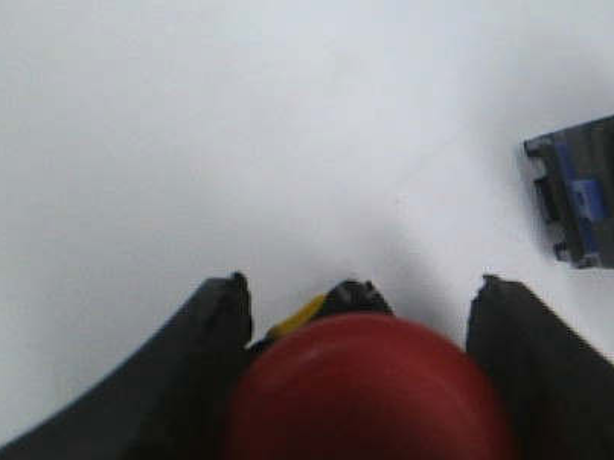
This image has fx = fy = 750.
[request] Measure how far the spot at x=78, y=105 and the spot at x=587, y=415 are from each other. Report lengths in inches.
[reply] That's roughly 4.9 in.
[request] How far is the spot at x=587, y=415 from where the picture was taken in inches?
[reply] Somewhere near 3.2 in.
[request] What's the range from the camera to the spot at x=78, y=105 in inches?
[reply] It's about 6.5 in away.
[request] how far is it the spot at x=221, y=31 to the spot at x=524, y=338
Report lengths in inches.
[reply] That's roughly 3.9 in.
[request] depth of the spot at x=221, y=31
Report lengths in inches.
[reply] Around 6.5 in.
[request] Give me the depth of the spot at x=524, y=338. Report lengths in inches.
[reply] 4.0 in from the camera.
